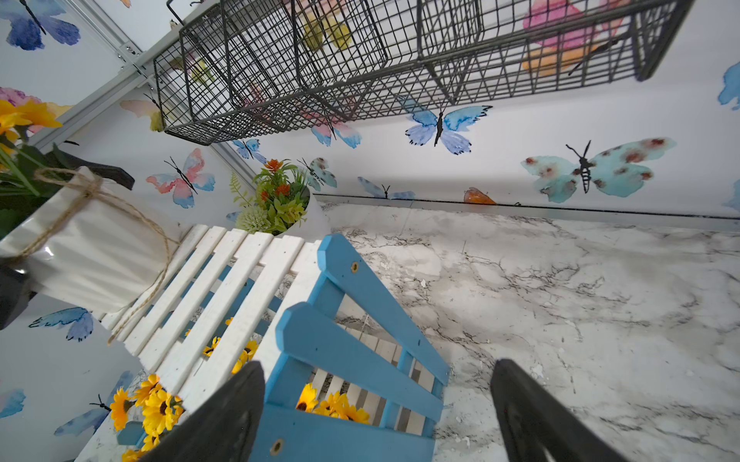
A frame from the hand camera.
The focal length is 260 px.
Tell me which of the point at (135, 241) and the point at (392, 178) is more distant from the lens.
the point at (392, 178)
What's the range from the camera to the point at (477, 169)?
0.435 m
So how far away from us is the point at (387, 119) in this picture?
0.435 m
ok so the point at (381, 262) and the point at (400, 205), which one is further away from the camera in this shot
the point at (400, 205)
